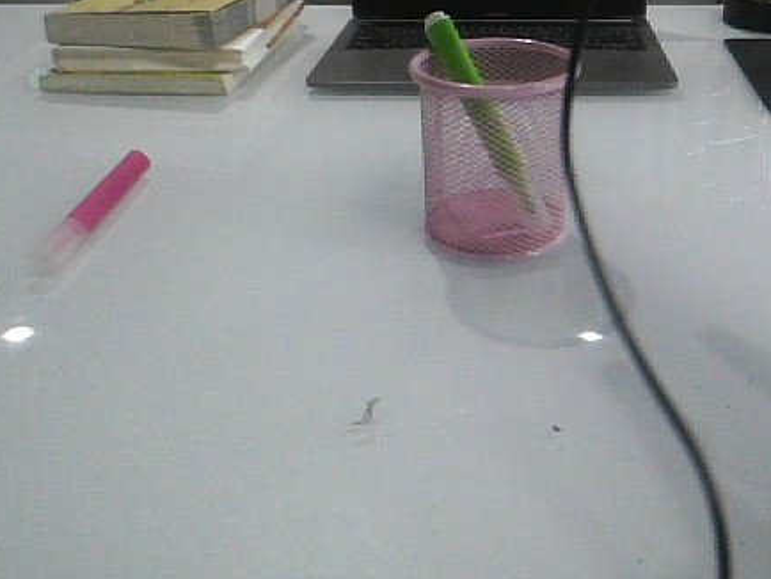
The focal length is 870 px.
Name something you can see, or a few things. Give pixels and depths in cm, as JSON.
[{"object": "pink highlighter pen", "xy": [128, 171], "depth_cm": 54.2}, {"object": "bottom pale book", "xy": [219, 84], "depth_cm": 70.5}, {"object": "top yellow book", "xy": [178, 11], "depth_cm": 69.8}, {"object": "middle white book", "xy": [240, 52], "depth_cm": 71.3}]
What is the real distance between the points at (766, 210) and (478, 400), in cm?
24.0
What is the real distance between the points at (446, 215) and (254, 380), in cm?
13.3
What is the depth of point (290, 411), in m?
0.360
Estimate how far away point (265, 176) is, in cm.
56.9
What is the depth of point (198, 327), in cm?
41.5
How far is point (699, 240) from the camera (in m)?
0.487
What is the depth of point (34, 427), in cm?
35.0
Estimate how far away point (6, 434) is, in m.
0.347
